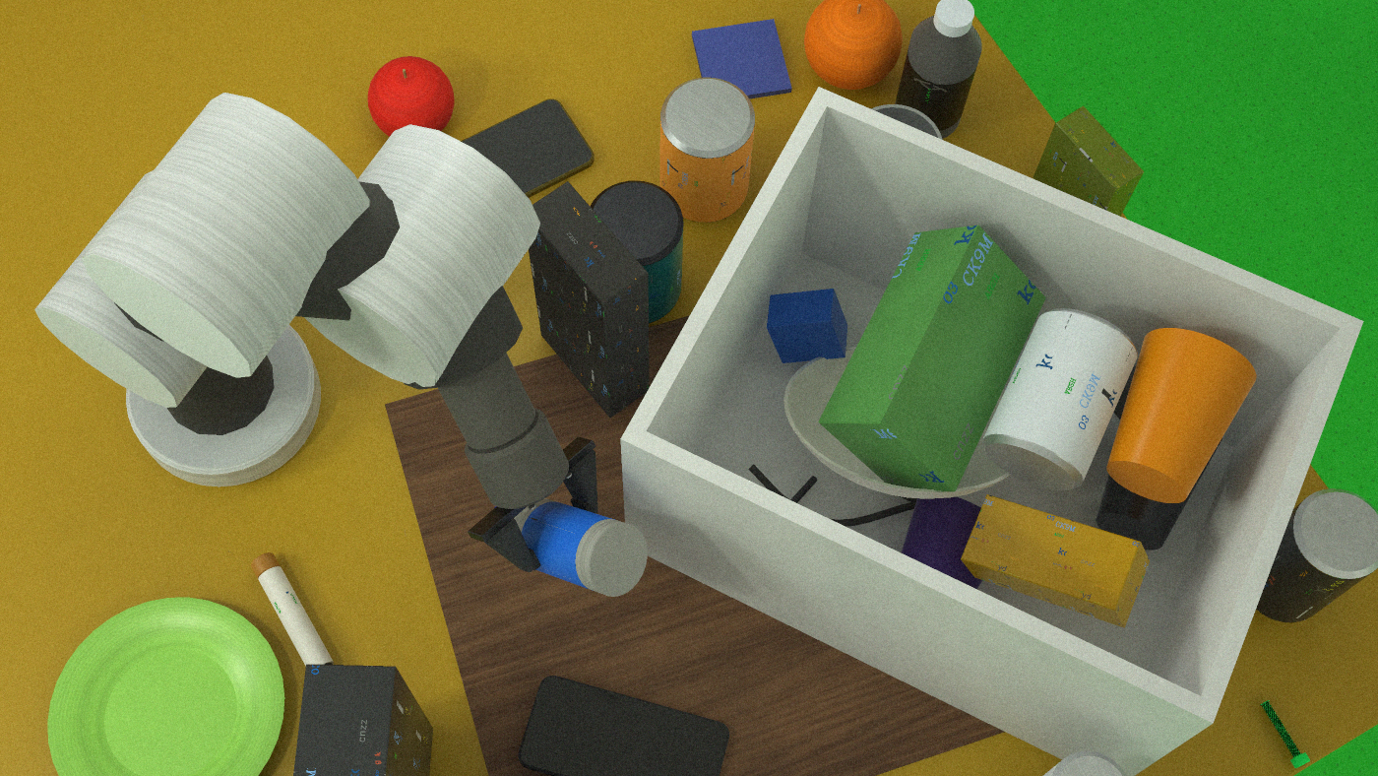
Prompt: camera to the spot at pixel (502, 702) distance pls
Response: around 1.19 m

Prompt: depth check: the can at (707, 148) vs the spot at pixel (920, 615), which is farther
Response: the can at (707, 148)

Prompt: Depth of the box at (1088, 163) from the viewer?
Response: around 1.29 m

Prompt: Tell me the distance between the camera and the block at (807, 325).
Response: around 1.24 m

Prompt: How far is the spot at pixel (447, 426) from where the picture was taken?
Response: around 1.28 m

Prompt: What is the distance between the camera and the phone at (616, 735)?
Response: around 1.18 m

